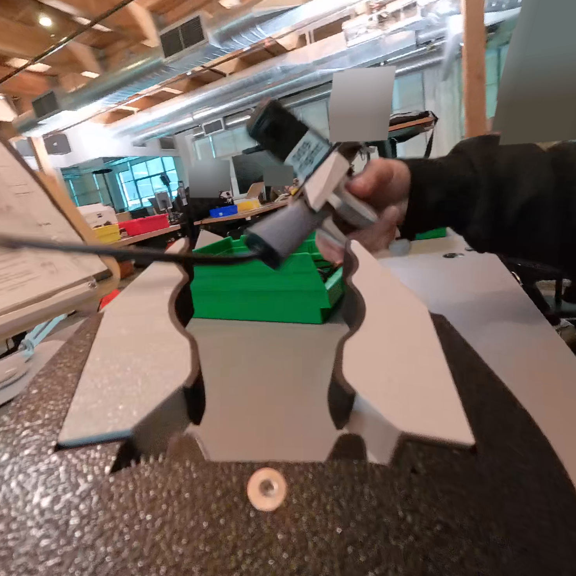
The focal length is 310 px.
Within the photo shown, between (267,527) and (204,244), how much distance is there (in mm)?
3024

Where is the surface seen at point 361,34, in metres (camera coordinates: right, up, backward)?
(1.134, 4.003, -4.875)

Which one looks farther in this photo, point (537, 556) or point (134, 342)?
point (134, 342)

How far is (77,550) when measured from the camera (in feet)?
0.142

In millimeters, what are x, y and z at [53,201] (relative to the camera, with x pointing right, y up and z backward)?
(-366, 134, -460)

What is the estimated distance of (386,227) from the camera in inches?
11.22

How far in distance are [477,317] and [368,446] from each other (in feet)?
1.192

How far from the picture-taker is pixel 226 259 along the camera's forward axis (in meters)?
0.134

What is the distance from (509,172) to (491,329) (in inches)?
6.25

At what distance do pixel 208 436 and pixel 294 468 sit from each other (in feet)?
0.783

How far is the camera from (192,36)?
3.354 m

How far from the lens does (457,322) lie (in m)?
0.373

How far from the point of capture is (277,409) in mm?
282

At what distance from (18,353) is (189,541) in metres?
0.612

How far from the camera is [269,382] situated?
321mm

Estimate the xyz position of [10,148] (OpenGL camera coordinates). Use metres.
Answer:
(-0.426, 0.212, -0.446)

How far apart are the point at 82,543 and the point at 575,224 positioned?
40.4 centimetres

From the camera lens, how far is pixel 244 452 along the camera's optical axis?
24.2 cm

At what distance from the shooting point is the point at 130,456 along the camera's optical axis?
6.1 cm
